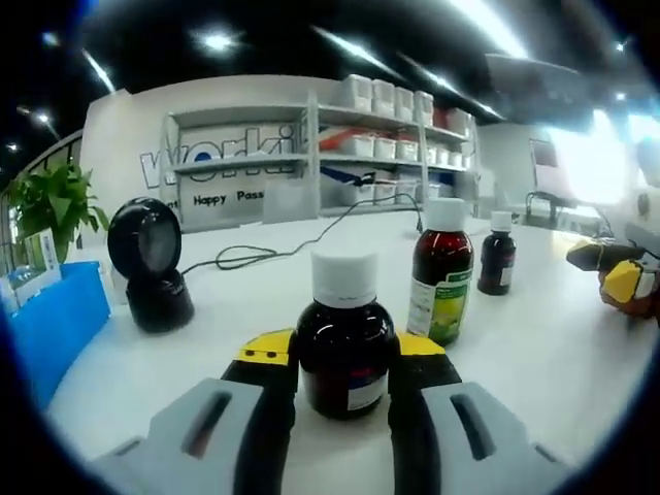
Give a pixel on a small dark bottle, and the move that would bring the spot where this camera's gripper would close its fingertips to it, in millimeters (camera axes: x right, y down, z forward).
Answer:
(497,253), offset (193, -36, 82)

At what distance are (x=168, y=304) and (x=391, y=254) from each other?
0.368m

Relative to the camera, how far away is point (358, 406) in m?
0.088

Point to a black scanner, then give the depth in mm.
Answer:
(150, 263), 158 mm

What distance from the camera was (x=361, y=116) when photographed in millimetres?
2021

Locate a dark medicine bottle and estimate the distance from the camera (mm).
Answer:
(343, 340), 88 mm

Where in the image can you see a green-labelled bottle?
(441,270)

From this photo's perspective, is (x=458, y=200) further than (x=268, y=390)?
Yes

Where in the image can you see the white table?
(516, 340)

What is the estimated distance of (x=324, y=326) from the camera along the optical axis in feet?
0.302

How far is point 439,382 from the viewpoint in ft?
0.217

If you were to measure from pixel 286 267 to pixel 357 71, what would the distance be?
2.816 meters

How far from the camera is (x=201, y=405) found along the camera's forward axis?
4.4 cm

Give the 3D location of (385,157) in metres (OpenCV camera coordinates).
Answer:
(0.540, -0.923, 2.245)

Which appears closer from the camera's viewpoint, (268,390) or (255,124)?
(268,390)

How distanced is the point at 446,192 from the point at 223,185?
2950 mm

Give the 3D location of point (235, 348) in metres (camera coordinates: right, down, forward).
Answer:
(-0.086, 0.092, 0.157)

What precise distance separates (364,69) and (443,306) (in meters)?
2.988

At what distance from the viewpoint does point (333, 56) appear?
6.135ft

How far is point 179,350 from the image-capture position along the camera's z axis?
0.463ft

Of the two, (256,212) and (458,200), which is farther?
(256,212)

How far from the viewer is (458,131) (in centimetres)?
282.3
